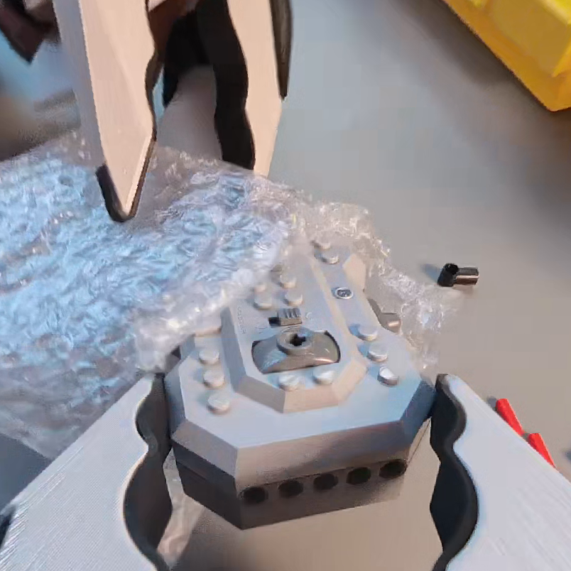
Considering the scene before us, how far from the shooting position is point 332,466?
12.1 centimetres

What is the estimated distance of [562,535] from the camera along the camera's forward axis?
0.077 m

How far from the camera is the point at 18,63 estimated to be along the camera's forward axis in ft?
1.134

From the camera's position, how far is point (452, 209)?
288 mm

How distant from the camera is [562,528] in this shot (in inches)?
3.10

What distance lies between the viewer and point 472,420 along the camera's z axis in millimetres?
108

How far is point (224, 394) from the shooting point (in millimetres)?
126

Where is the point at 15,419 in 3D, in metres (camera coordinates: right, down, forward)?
(-0.082, 0.044, 0.173)

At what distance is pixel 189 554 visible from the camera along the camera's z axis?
6.75 inches

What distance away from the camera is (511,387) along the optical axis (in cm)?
22.1
